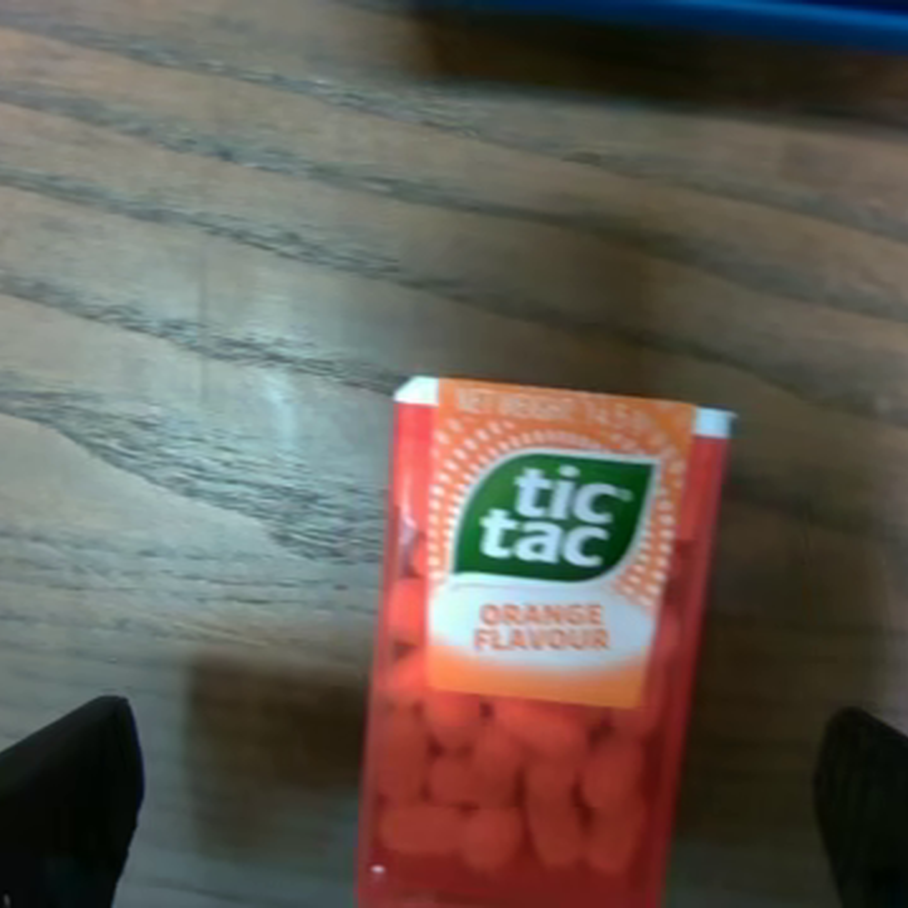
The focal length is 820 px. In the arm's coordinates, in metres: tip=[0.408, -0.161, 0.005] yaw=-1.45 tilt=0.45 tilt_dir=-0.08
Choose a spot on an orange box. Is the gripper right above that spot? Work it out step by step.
Orange box: at (535, 662)
Where the gripper would land: (463, 758)
Offset right in the picture: about 0.008 m
Offset up in the picture: about 0.012 m
Picture right, in the arm's axes = (cos(yaw), sin(yaw)) = (cos(-1.45), sin(-1.45)) = (0.121, -0.993)
Picture up, in the arm's axes = (-sin(yaw), cos(yaw)) = (0.993, 0.121)
Move = offset right * picture right + offset up * picture up = 0.008 * (0.121, -0.993) + 0.012 * (0.993, 0.121) = (0.013, -0.006) m
Target = tip + move = (0.408, -0.161) + (0.013, -0.006) = (0.421, -0.167) m
Length of the move = sqrt(0.013^2 + (-0.006)^2) = 0.014 m
Lined up (within 0.02 m)? 0.014 < 0.02, so yes
